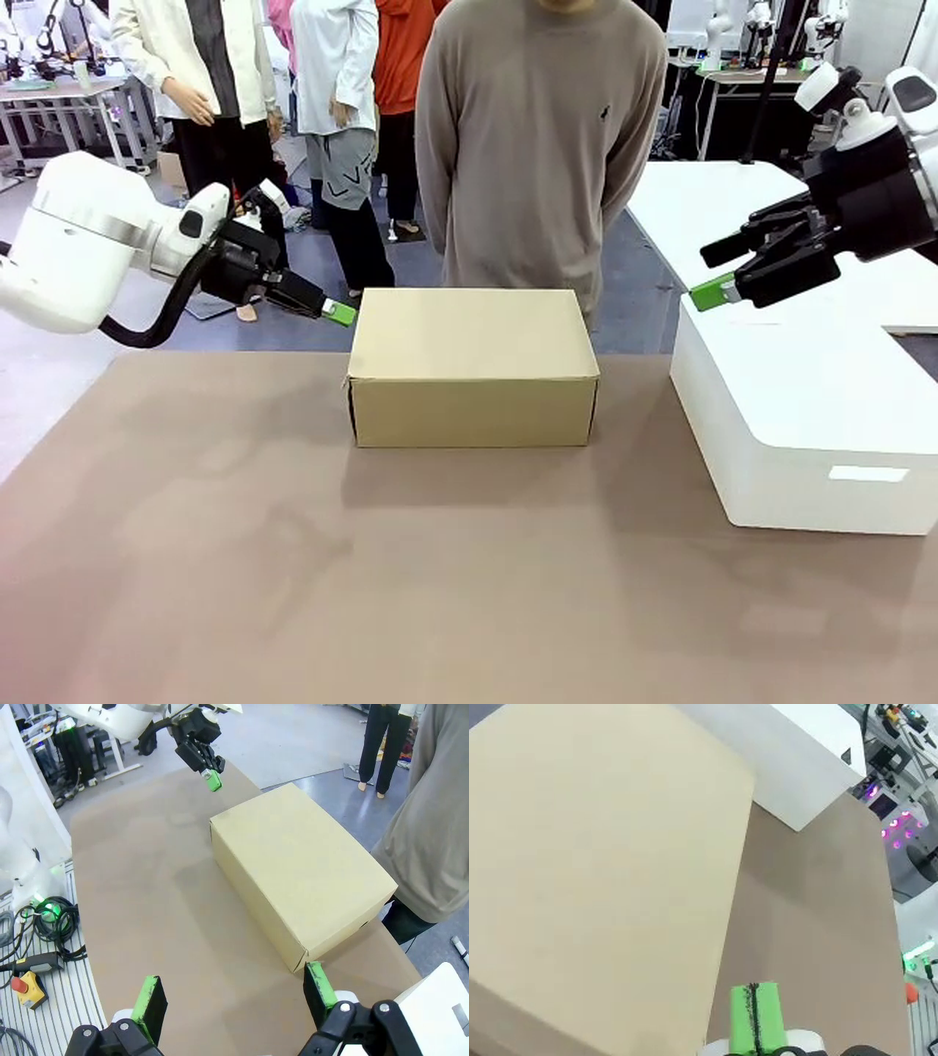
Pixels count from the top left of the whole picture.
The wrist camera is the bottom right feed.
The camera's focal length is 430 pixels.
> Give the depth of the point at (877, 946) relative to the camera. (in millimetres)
591 millimetres or so.
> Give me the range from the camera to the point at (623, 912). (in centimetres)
That's 23.3 centimetres.
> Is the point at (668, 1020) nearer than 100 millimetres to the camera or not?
no
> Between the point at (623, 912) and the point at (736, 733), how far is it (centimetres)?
My estimate is 43.8 centimetres.
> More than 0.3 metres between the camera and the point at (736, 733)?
yes
